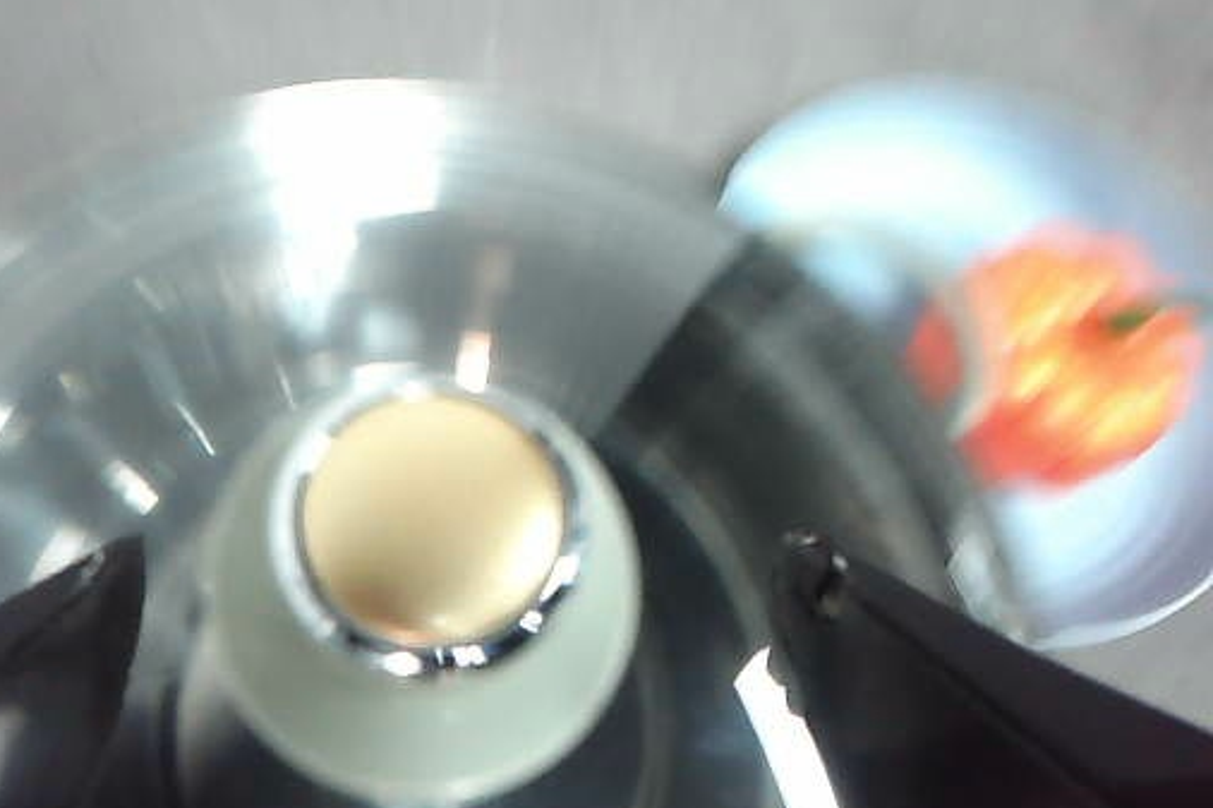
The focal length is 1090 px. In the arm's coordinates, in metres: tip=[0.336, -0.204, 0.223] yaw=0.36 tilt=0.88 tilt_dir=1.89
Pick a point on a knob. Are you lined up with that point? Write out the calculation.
Knob: at (435, 588)
Where the gripper would land if it went straight down: (457, 616)
Offset right in the image: about -0.003 m
Offset up in the image: about 0.004 m
Image right, in the arm's axes = (cos(yaw), sin(yaw)) = (cos(0.36), sin(0.36)) = (0.936, 0.352)
Image up, in the arm's axes = (-sin(yaw), cos(yaw)) = (-0.352, 0.936)
Move = offset right * image right + offset up * image up = -0.003 * (0.936, 0.352) + 0.004 * (-0.352, 0.936) = (-0.004, 0.003) m
New position = tip + move = (0.336, -0.204) + (-0.004, 0.003) = (0.332, -0.201) m
Distance to move = sqrt((-0.004)^2 + 0.003^2) = 0.005 m
Lined up (within 0.02 m)? 0.005 < 0.02, so yes
